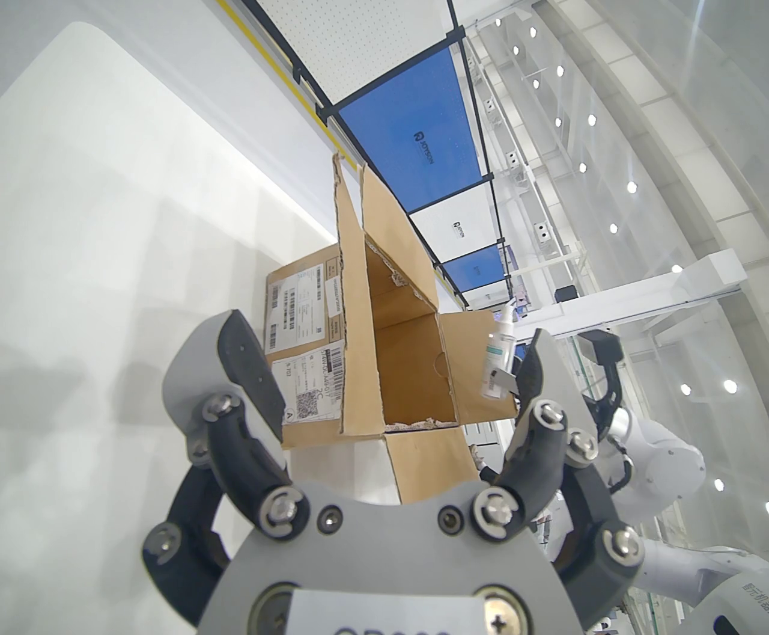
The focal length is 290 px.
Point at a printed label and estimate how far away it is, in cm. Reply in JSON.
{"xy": [310, 380], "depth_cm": 31.7}
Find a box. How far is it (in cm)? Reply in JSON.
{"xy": [358, 298], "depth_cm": 26.0}
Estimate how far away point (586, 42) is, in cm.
450.0
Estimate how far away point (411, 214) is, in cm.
330.6
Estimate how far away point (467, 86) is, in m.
2.08
